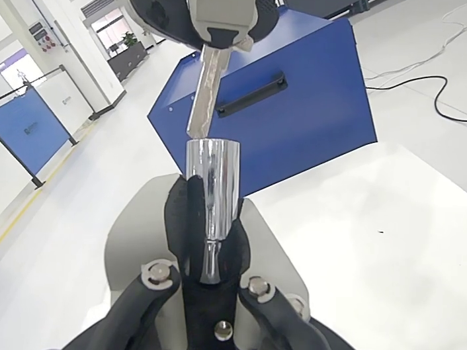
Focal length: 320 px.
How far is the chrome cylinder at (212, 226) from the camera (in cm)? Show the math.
Physical span: about 4.8 cm
Opposite edges: (212, 139), (212, 283)
Span in the image = 283 - 139 = 144 px
Distance from the camera = focal length * physical span / span in the image = 320 * 4.8 / 144 = 10.7 cm
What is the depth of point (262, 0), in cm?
11.7
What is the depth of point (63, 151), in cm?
521.2
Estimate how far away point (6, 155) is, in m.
3.943
